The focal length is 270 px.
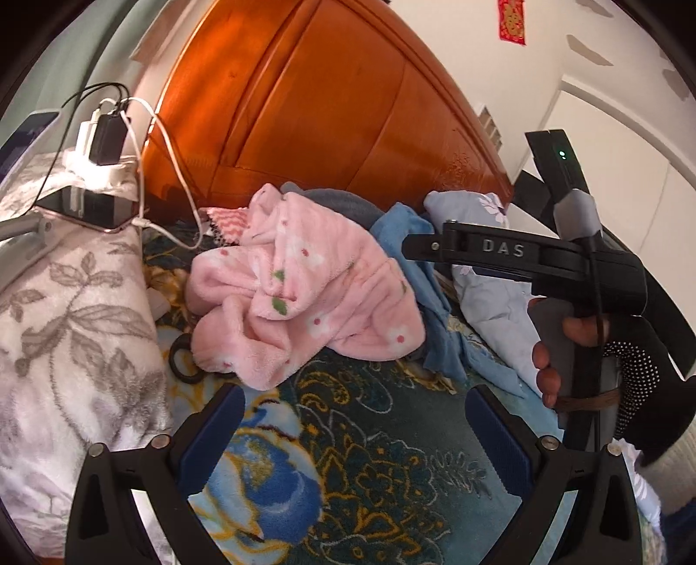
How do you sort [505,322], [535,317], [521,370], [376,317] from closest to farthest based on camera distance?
1. [535,317]
2. [376,317]
3. [521,370]
4. [505,322]

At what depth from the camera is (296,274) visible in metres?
0.217

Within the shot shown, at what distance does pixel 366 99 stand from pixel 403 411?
0.546m

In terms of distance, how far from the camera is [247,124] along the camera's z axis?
0.324 m

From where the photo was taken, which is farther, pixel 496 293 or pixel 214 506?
pixel 496 293

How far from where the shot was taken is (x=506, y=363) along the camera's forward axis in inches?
22.81

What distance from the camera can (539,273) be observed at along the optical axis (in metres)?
0.106

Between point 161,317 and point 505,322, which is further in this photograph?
point 505,322

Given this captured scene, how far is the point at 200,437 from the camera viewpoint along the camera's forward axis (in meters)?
0.067

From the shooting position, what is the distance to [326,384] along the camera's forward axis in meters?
0.269

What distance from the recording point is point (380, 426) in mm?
260

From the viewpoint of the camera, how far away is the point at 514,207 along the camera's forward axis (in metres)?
1.602

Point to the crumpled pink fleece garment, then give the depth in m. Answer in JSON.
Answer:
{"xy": [296, 287], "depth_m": 0.216}

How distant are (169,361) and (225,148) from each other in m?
0.334

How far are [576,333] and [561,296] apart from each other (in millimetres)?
24

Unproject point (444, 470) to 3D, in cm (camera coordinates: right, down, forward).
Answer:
(10.0, 18.0, 23.8)

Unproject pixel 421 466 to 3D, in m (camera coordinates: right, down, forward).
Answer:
(0.070, 0.165, 0.232)
